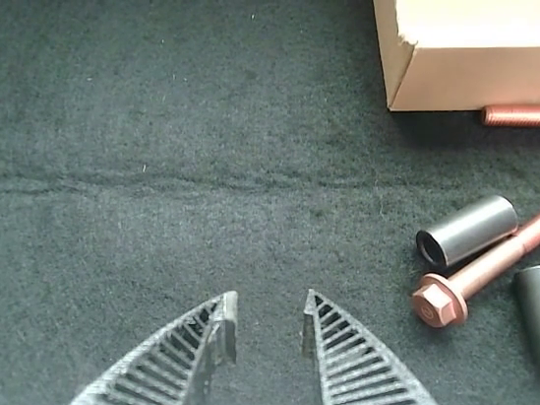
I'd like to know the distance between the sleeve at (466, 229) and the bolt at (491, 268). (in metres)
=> Around 0.016 metres, point to point.
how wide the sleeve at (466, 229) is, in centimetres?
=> About 1.5 centimetres across.
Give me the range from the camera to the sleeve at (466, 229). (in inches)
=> About 6.1 inches from the camera.
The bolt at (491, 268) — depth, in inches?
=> I'd estimate 6.1 inches.
